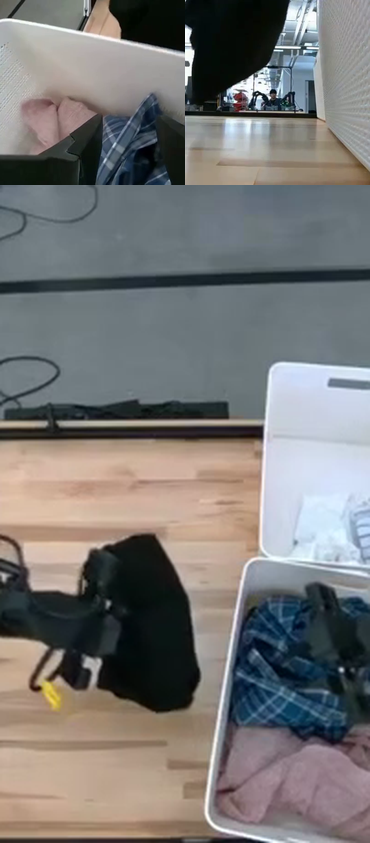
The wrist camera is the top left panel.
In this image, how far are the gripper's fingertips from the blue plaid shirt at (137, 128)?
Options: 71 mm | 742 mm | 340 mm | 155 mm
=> 71 mm
